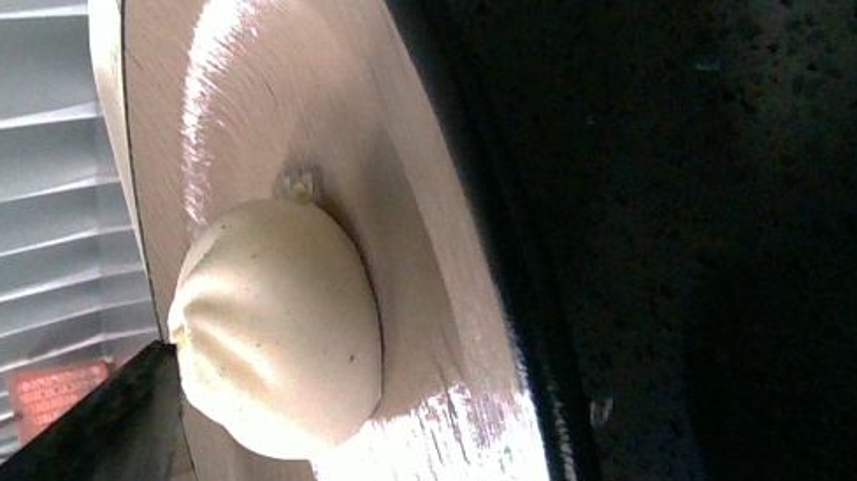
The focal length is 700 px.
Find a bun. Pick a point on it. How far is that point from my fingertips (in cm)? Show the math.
Where the fingertips would meet: pixel (415, 362), depth: about 10.0 cm
Bun: pixel (281, 329), depth: about 12.9 cm
Ahead = object depth - fingertip depth = 12.9 - 10.0 = 2.9 cm
Right of the fingertips: about -2.2 cm
Down from the fingertips: about 0.0 cm
Total distance = sqrt(ahead^2 + right^2 + down^2) = sqrt(2.9^2 + (-2.2)^2 + 0.0^2) = 3.6 cm
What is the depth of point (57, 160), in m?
0.841
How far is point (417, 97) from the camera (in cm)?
6.6
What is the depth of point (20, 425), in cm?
117.0
